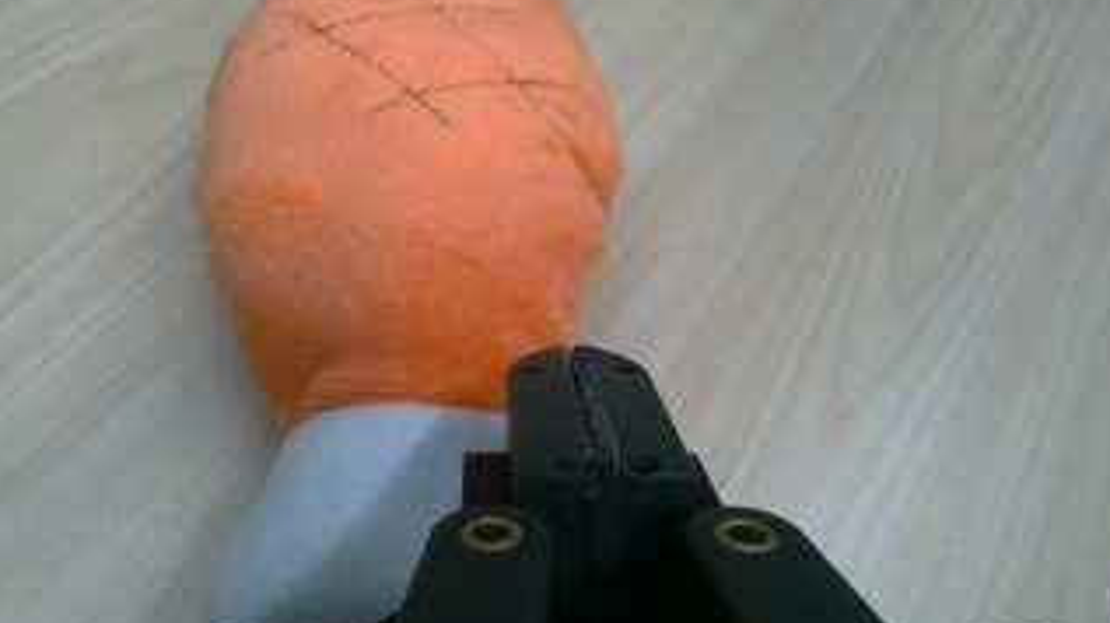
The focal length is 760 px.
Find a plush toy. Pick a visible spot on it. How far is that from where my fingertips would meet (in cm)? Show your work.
Where the fingertips would meet: at (569, 414), depth ≈ 11.4 cm
Plush toy: at (407, 173), depth ≈ 11.7 cm
Ahead = object depth - fingertip depth = 11.7 - 11.4 = 0.3 cm
Right of the fingertips ≈ -2.5 cm
Down from the fingertips ≈ -3.7 cm
Distance = √(ahead² + right² + down²) = √(0.3² + (-2.5)² + (-3.7)²) = 4.5 cm
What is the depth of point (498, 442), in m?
0.107
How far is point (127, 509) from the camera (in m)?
0.136
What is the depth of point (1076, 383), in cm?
18.3
